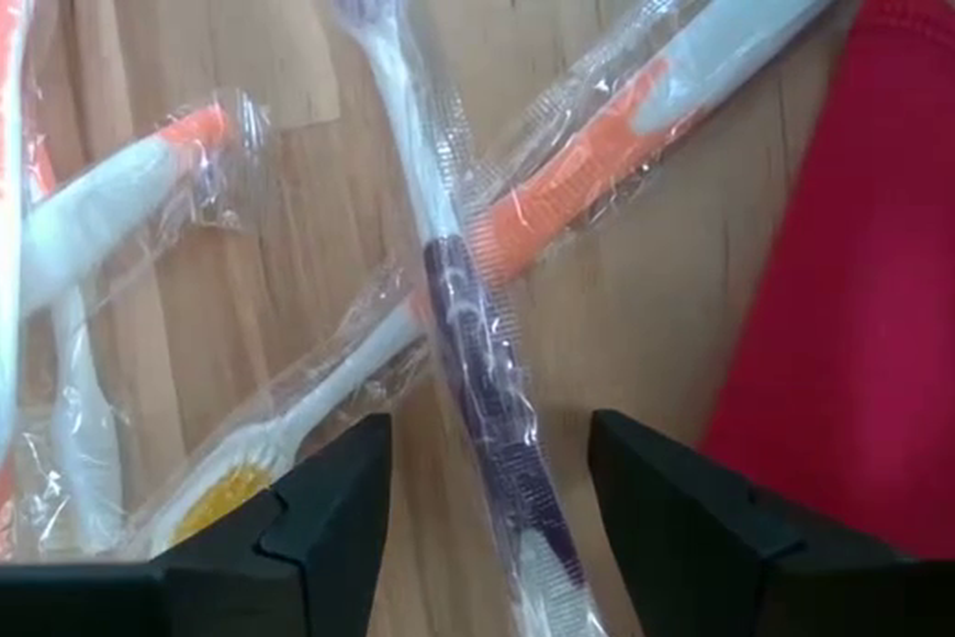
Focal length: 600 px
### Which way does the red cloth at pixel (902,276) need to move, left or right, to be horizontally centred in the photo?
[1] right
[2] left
2

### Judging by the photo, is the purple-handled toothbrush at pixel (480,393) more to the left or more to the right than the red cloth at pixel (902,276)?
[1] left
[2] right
1

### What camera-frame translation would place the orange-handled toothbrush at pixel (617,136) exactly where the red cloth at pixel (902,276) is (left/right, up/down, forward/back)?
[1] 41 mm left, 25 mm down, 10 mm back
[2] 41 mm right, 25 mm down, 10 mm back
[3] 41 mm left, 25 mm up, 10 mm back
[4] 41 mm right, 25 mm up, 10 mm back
2

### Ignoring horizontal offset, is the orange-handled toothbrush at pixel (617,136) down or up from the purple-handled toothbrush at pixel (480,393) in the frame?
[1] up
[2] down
1

